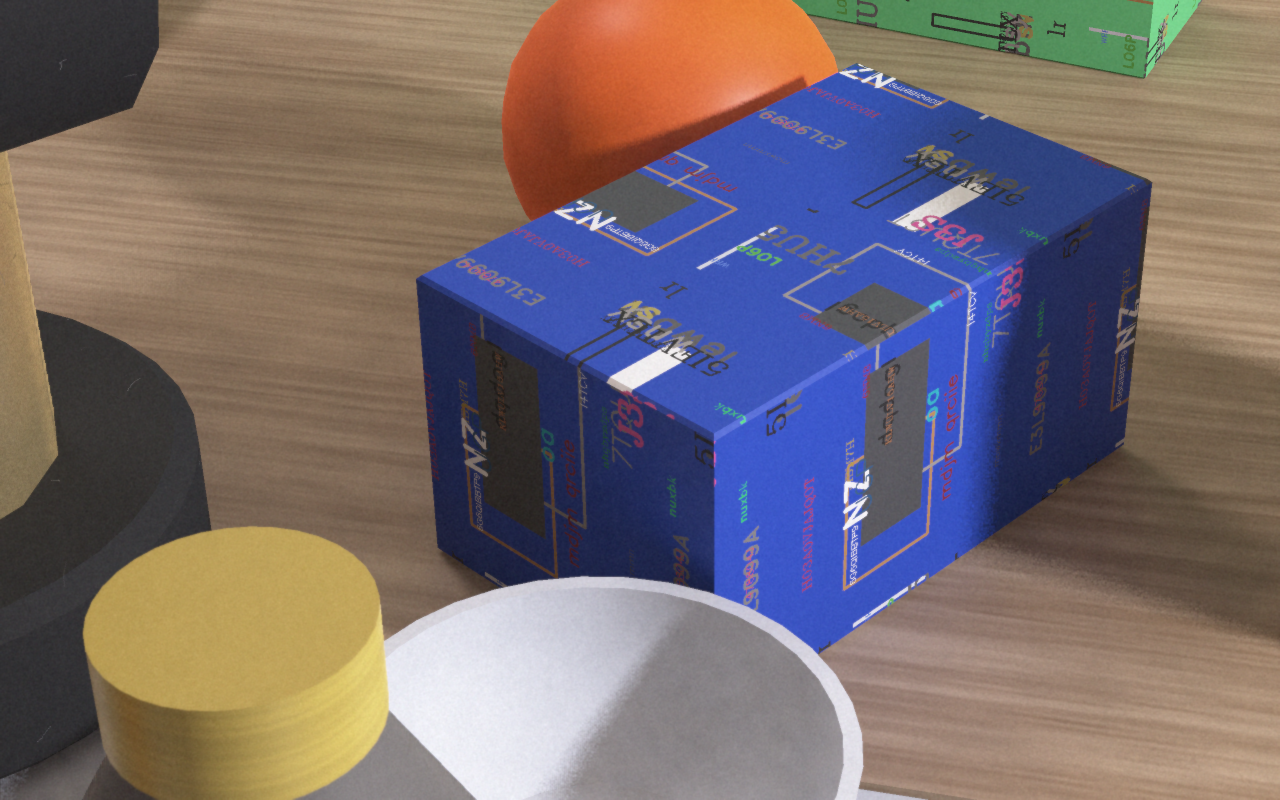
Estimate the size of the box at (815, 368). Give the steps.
Real span ≈ 15.1 cm
Endpoints: (442, 550), (1149, 206)
Apparent span = √((1149 - 442)² + (550 - 206)²) = 786 px
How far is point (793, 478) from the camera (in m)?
0.42
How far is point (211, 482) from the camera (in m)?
0.50
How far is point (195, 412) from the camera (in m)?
0.53
